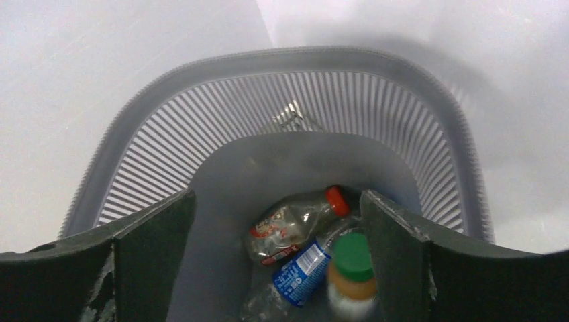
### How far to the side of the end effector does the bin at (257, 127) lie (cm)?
Roughly 2.6 cm to the left.

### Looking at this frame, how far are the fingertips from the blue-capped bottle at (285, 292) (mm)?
251 mm, roughly.

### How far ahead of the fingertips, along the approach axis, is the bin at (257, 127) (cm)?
Estimated 12.8 cm.

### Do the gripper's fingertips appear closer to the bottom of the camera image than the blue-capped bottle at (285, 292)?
No.

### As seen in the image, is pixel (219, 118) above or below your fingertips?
Pixel (219, 118) appears above the fingertips in the image.

